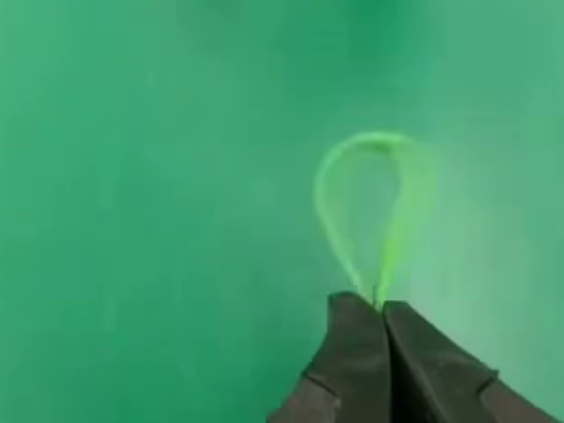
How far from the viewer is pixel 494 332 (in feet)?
0.48

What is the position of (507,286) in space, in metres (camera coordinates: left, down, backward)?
(-0.056, 0.019, -0.151)

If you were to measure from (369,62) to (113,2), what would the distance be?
7.2 centimetres

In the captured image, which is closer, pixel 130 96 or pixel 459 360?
pixel 459 360

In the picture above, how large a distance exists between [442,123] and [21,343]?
118mm

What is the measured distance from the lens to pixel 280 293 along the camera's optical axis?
15.0 centimetres

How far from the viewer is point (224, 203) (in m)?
0.16

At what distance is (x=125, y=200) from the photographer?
15.7 cm

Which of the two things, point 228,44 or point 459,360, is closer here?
point 459,360

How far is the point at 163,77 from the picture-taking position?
0.549 ft

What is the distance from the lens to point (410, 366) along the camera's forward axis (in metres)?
0.08

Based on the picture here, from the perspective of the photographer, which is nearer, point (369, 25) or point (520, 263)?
point (520, 263)

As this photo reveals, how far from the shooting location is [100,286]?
5.93 inches

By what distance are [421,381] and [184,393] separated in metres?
0.08

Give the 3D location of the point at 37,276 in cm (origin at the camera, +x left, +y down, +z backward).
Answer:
(5.8, 1.6, -15.1)

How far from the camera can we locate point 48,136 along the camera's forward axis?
0.16 metres
